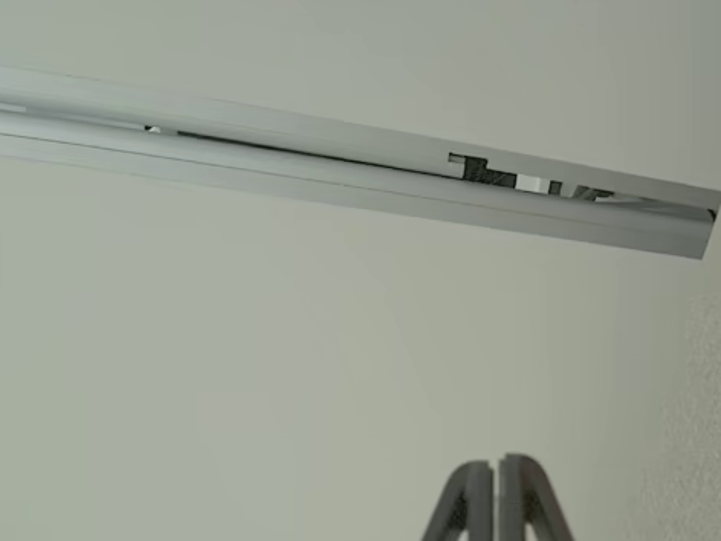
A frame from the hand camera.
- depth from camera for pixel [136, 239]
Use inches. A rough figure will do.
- About 29 inches
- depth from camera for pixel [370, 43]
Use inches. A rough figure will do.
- About 27 inches
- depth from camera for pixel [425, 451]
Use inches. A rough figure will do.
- About 30 inches
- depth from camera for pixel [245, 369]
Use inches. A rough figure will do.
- About 30 inches
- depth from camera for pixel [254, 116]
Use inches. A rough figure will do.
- About 28 inches
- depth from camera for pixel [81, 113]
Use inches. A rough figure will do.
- About 28 inches
